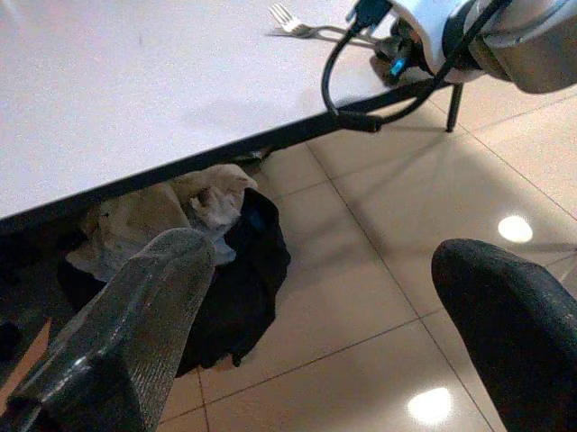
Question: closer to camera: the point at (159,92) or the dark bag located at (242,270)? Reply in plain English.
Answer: Of the point at (159,92) and the dark bag located at (242,270), the shallower in depth is the point at (159,92).

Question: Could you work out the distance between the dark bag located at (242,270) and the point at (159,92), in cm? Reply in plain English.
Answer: distance from the dark bag located at (242,270) to the point at (159,92) is roughly 57.2cm

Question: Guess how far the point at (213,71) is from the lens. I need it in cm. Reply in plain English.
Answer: The depth of the point at (213,71) is 36.4cm.

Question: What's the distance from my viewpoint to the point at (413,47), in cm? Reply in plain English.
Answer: Seen from the camera, the point at (413,47) lies at a depth of 29.0cm.

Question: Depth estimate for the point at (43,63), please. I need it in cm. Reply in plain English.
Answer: The point at (43,63) sits 44.0cm from the camera.

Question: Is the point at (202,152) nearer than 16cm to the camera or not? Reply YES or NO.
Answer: NO

